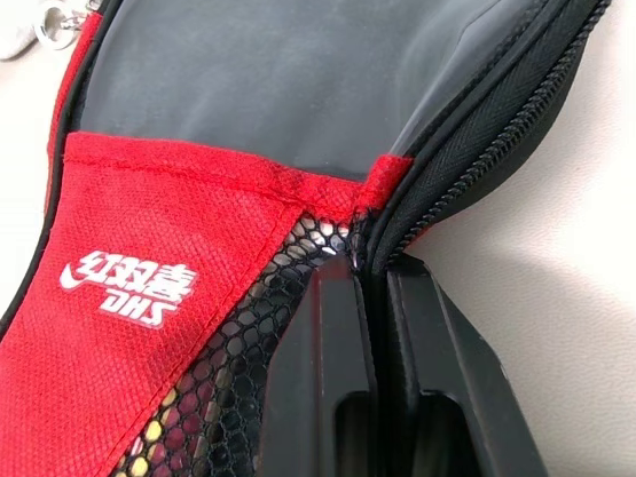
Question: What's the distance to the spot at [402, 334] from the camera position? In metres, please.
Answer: 0.068 metres

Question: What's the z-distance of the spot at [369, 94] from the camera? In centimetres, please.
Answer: 12.2 centimetres

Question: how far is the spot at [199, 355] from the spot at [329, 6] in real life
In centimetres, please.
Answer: 11.0 centimetres

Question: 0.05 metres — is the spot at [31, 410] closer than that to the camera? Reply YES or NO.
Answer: NO

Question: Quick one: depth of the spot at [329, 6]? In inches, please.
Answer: 5.5 inches

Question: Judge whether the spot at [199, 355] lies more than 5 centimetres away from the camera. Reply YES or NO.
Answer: YES

